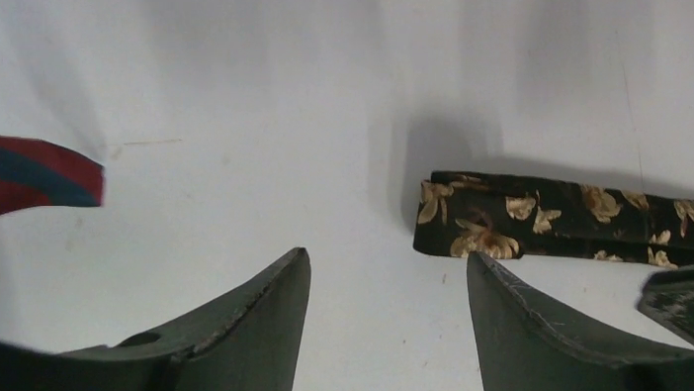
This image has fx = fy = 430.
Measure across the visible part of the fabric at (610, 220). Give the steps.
Real size ≈ 4.5 cm
Edge pixels: (609, 259), (612, 189)
Apparent size = √((612 - 609)² + (259 - 189)²) = 70 px
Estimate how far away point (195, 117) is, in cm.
19.8
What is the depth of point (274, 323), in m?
0.106
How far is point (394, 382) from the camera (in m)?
0.241
